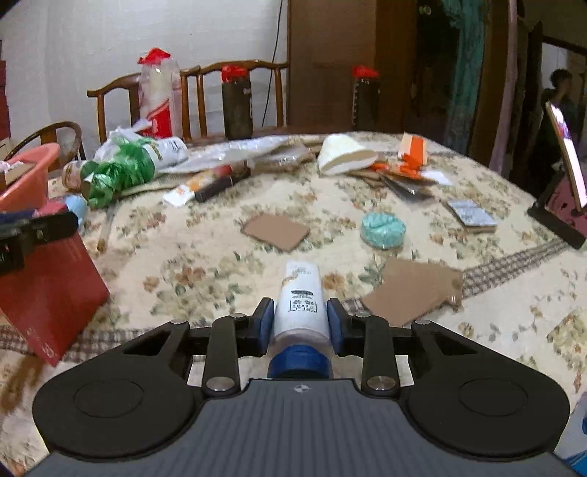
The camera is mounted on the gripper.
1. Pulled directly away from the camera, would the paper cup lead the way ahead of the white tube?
yes
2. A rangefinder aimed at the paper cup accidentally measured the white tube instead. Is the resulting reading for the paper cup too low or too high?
too low
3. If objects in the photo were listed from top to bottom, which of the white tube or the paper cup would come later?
the white tube
